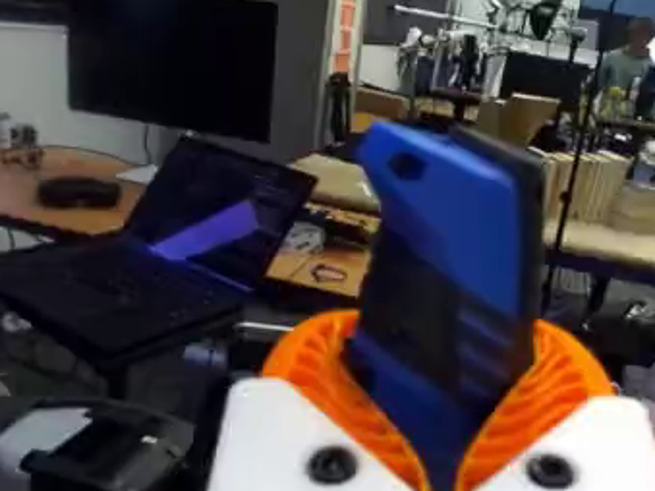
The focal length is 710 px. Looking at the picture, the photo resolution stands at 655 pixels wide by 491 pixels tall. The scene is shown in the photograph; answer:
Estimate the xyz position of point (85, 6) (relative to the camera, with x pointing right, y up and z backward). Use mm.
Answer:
(-612, 614, -1946)

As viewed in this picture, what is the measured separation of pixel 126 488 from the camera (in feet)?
1.100

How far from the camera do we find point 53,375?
218.0 cm

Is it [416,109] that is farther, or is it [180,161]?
[416,109]

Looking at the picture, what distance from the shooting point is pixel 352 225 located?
5.400 feet

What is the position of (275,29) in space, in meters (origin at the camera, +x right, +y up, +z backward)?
(-0.118, 0.509, -1.723)

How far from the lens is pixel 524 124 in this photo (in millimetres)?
2243

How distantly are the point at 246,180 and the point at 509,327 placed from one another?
965 millimetres

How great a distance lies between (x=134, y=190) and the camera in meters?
1.702

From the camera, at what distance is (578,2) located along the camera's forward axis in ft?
19.457

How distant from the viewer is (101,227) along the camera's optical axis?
4.754 ft

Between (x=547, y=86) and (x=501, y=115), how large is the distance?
2.070m

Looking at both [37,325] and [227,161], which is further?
[227,161]

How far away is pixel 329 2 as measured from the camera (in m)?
2.838

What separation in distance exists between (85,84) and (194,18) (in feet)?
1.342

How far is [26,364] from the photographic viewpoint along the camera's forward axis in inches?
87.55

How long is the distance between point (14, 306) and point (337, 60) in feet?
7.681

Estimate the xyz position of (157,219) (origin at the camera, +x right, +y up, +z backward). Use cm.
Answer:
(-25.7, 3.9, -113.9)

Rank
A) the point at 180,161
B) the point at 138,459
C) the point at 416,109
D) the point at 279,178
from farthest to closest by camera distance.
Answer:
1. the point at 416,109
2. the point at 180,161
3. the point at 279,178
4. the point at 138,459

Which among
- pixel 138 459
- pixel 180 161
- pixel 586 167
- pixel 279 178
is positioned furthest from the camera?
pixel 586 167

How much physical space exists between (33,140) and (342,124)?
1.432 m

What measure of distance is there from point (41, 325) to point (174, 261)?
9.00 inches
